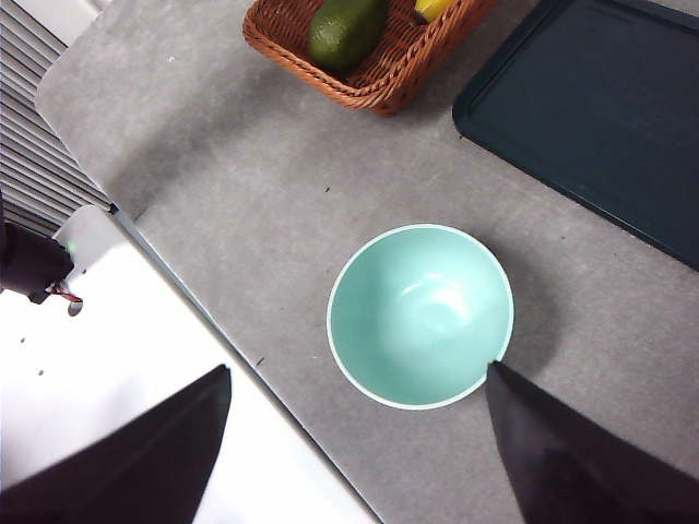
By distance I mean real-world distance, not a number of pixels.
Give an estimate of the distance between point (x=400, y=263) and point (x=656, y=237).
Approximately 16.8cm
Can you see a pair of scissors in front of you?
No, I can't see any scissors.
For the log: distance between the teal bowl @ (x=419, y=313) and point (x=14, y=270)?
Approximately 41.7cm
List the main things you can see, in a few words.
Teal bowl, wicker basket, avocado, dark tray
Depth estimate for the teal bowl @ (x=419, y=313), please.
Approximately 36.3cm
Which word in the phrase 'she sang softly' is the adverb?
Softly
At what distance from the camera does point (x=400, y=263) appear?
Approximately 35.9cm
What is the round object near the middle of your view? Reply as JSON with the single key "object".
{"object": "bowl"}
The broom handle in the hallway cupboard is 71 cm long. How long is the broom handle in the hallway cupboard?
The broom handle is 71 cm long.
